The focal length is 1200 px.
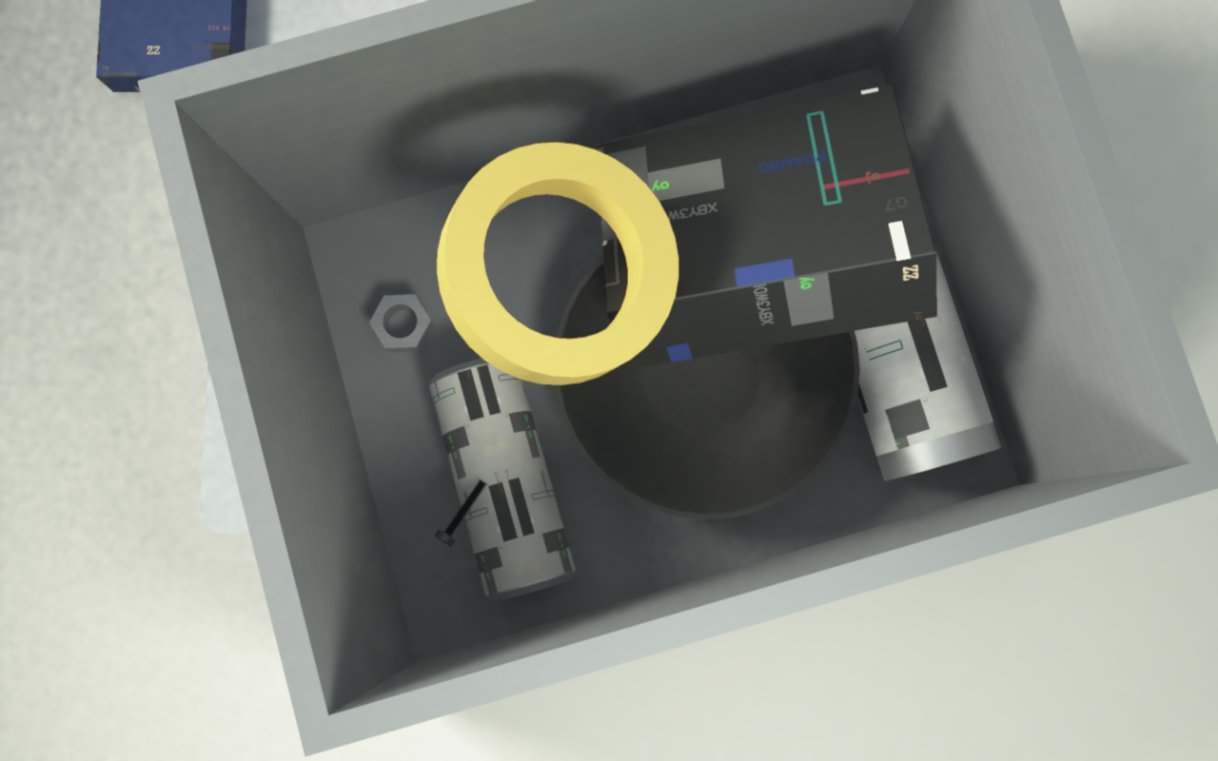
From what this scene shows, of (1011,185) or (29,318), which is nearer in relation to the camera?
(1011,185)

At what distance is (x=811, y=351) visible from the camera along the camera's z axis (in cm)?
70.7

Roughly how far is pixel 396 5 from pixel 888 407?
39.7 cm

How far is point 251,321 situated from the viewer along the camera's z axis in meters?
0.552

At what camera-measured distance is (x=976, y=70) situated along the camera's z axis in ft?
1.992

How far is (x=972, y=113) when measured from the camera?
628mm

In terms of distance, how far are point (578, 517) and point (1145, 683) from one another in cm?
34.8

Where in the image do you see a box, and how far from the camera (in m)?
(783, 226), 0.595 m

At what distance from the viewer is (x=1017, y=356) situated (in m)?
0.663

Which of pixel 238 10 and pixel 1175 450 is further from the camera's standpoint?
pixel 238 10

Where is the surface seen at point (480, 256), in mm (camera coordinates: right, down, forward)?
(-58, -56, 543)

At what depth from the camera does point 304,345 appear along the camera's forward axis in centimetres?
64.8

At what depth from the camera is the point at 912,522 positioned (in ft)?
2.146

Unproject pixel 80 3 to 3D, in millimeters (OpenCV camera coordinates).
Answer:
(-337, -241, 767)

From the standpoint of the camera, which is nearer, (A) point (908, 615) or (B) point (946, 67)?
(B) point (946, 67)

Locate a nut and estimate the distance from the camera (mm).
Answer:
(389, 310), 723 mm

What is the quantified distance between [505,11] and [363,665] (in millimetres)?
312

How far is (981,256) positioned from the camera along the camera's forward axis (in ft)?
2.210

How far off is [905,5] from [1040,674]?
0.394 metres
